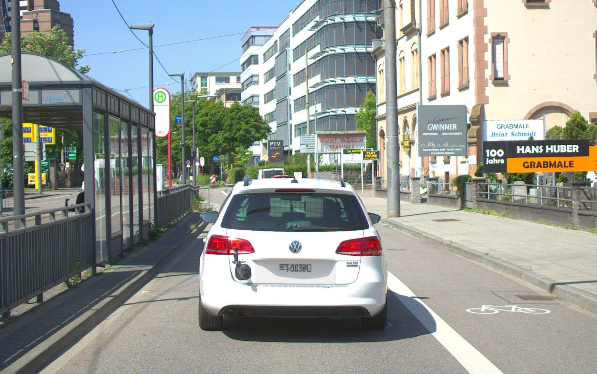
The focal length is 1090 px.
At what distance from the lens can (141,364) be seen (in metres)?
8.53

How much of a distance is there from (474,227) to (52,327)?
17545 mm

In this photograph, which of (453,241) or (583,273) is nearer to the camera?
(583,273)

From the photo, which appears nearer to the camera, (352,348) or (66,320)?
(352,348)

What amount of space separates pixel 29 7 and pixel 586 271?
331 inches

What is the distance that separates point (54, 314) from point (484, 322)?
4331 millimetres

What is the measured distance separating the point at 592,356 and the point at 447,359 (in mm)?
1204

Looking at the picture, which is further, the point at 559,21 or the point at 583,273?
the point at 559,21

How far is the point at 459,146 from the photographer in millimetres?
47703

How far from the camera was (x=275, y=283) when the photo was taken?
350 inches

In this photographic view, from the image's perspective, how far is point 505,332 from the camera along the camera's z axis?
10.4m

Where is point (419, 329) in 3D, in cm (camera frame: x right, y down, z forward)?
(117, 137, 1056)

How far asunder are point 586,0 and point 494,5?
156 inches

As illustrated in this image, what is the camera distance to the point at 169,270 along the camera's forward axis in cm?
1677

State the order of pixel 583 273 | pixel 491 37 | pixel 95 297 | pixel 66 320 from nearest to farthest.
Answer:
pixel 66 320 → pixel 95 297 → pixel 583 273 → pixel 491 37

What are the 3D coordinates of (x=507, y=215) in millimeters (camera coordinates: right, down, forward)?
(5901, 787, 30657)

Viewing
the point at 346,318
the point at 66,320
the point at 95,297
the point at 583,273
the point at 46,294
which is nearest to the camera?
the point at 346,318

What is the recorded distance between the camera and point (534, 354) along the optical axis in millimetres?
9207

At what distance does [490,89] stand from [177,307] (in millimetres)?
36395

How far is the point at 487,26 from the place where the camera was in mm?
47530

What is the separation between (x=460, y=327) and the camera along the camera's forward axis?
10.7m

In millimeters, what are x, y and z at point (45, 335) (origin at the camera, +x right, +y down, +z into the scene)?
(-2205, 1278, 9482)

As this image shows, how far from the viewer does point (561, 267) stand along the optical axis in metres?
16.0
